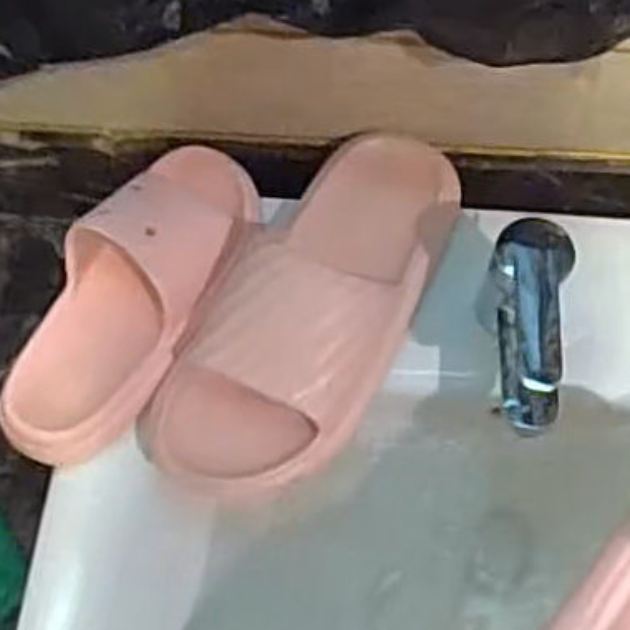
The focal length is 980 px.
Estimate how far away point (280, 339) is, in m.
0.571
